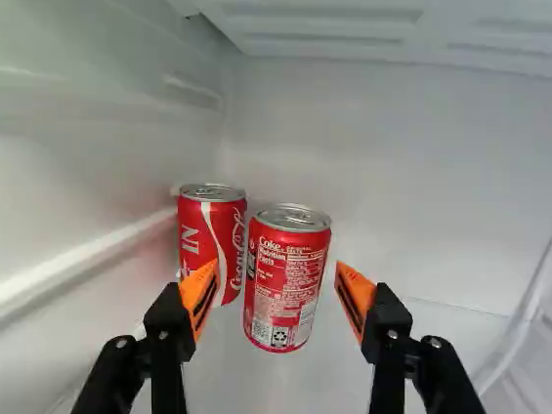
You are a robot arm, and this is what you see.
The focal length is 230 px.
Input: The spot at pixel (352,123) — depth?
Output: approximately 9.5in
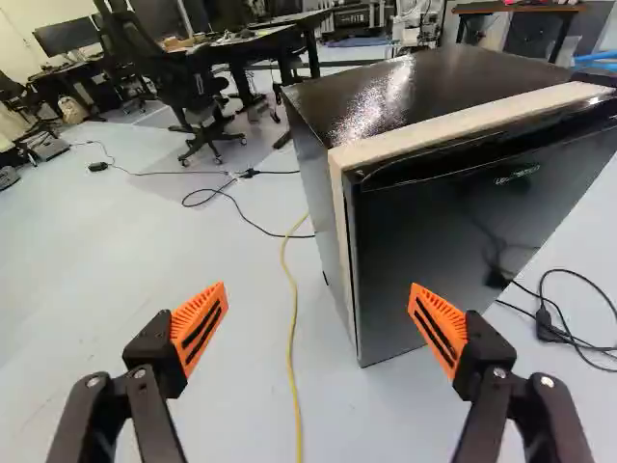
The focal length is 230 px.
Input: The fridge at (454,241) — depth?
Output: approximately 15.2in
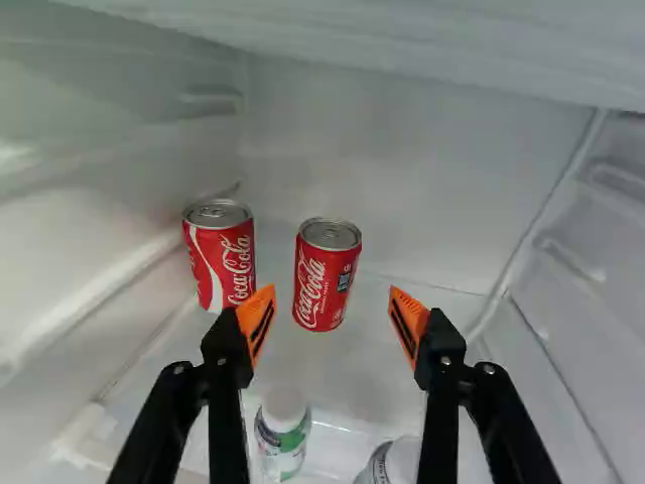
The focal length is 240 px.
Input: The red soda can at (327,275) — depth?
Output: approximately 8.2in
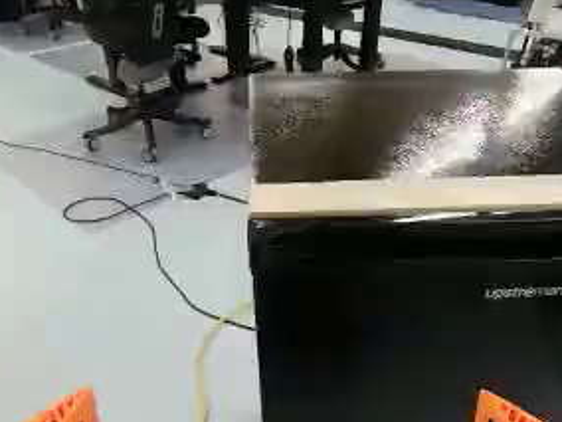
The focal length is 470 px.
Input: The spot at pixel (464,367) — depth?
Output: approximately 17.4in
